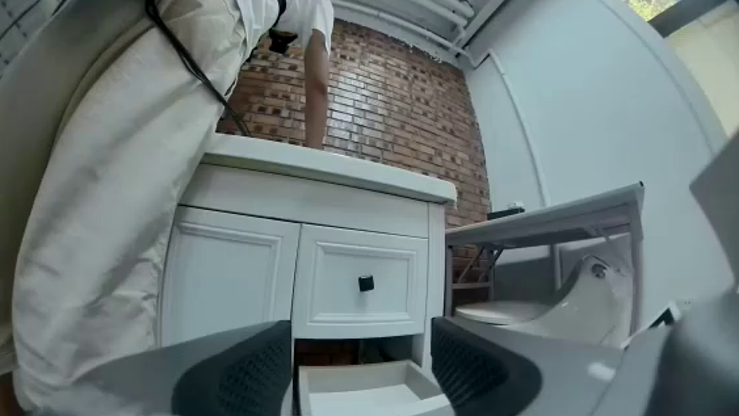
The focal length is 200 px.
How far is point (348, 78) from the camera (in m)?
1.095
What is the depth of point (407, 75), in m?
1.245
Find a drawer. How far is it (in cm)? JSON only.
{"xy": [331, 307], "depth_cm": 37.0}
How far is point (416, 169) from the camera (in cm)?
107.0
